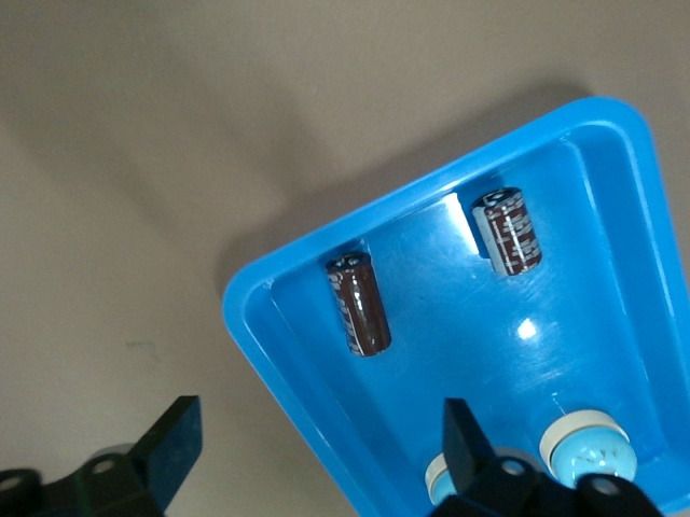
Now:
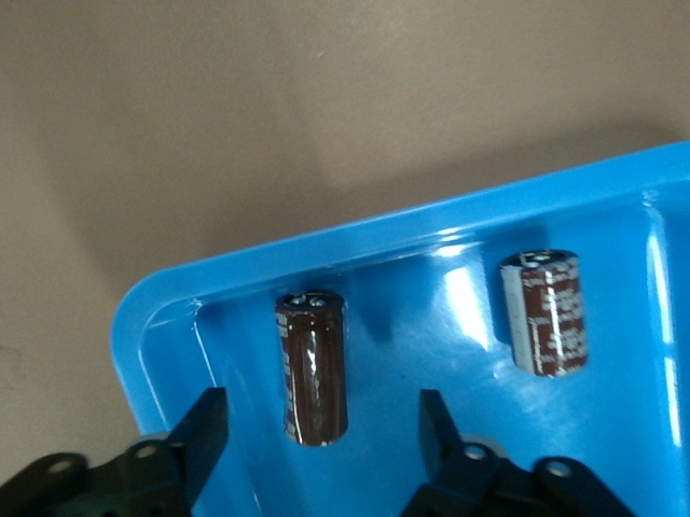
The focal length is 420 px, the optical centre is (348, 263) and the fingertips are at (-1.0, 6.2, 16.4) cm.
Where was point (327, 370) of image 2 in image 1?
[370, 304]
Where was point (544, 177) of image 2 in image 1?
[487, 146]
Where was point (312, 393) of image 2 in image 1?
[364, 321]
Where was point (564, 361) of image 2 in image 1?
[525, 262]
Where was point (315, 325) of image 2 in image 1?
[356, 277]
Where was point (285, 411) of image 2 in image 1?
[347, 337]
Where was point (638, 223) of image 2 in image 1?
[563, 154]
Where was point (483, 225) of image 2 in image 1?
[452, 187]
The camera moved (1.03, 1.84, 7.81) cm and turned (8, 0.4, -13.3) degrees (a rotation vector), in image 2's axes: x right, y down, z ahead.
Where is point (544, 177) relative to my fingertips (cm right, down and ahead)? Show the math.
Match in image 1: (487, 146)
Lens distortion: small
Without the rotation = (487, 146) rotated by (-8, -0.4, 13.3) degrees = (497, 240)
Shift in y = 240 - 177 = 63 px
Pixels from centre = 240 - 263 = -23 px
Depth = (focal length * move down - pixels from centre * move ahead) / shift = (420 * 1.84 - (-23) * 7.81) / 63 = (772.8 - (-179.63)) / 63 = 952.43 / 63 = 15.1 cm
Right of the camera = (x - centre x) * depth / focal length = (544 - 348) * 15.1 / 420 = 7.0 cm
Down from the camera = (y - centre y) * depth / focal length = (177 - 263) * 15.1 / 420 = -3.1 cm
Offset = (right, down, depth) - fingertips = (7.0, -3.1, 15.1) - (-1.0, 6.2, 16.4) = (8.0, -9.3, -1.3) cm
Between the fingers? no
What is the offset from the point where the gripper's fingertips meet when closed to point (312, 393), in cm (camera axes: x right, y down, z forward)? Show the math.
Match in image 1: (364, 321)
Lens distortion: small
Without the rotation = (364, 321) rotated by (-8, -0.4, 13.3) degrees = (340, 384)
Shift in x = 340 - 312 = 28 px
Pixels from centre = 340 - 348 = -8 px
Depth = (focal length * move right - pixels from centre * move ahead) / shift = (420 * 1.03 - (-8) * 7.81) / 28 = (432.6 - (-62.48)) / 28 = 495.08 / 28 = 17.7 cm
Right of the camera = (x - centre x) * depth / focal length = (312 - 348) * 17.7 / 420 = -1.5 cm
Down from the camera = (y - centre y) * depth / focal length = (393 - 263) * 17.7 / 420 = 5.5 cm
Offset = (right, down, depth) - fingertips = (-1.5, 5.5, 17.7) - (-1.0, 6.2, 16.4) = (-0.5, -0.7, 1.3) cm
Between the fingers? maybe
